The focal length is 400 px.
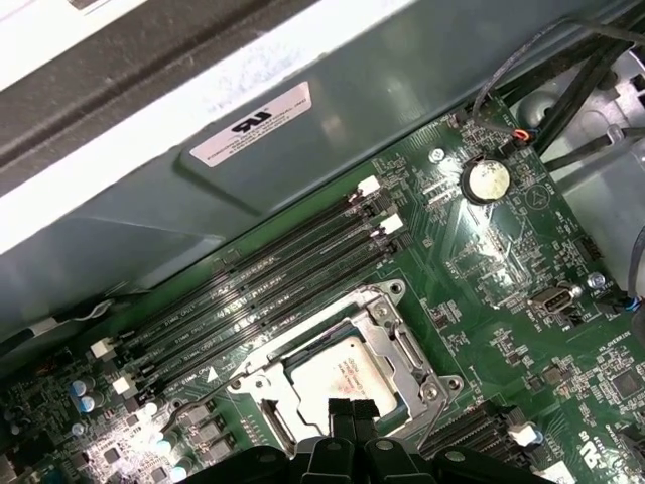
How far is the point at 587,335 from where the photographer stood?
0.197m

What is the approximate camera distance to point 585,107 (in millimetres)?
217

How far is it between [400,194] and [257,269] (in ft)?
0.268

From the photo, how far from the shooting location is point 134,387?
0.189m

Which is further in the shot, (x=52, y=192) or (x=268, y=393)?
(x=268, y=393)

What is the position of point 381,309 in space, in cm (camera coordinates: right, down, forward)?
(2.9, 3.0, 19.5)

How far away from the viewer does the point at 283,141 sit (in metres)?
0.115

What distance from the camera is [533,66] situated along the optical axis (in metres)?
0.212

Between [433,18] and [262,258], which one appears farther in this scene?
[262,258]

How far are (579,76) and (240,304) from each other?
8.36 inches

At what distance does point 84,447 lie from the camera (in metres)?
0.203

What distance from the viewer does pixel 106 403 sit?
0.203 meters

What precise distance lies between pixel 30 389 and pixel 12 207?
0.203 m

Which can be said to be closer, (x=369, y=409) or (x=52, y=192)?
(x=52, y=192)

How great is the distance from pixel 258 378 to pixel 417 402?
78mm

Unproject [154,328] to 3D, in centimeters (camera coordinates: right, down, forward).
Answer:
(-8.6, 4.1, 20.2)

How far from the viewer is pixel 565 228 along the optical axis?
198 mm

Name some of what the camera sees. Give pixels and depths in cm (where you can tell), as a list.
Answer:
- cpu cover (408, 355): 19.2 cm
- thin wire lever (192, 406)
